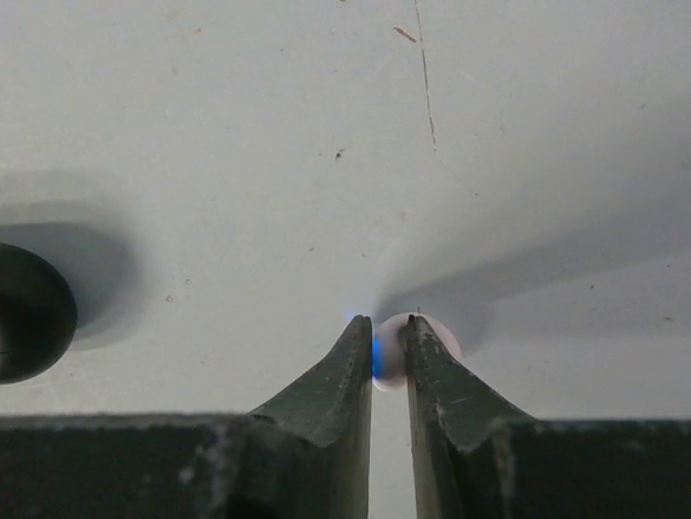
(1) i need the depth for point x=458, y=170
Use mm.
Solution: about 139 mm
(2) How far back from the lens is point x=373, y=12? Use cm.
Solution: about 12.8 cm
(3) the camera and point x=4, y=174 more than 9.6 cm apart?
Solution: yes
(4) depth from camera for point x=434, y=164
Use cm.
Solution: about 13.9 cm
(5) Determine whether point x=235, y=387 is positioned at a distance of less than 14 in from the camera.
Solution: yes
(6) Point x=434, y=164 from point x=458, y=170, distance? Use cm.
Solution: about 0.7 cm
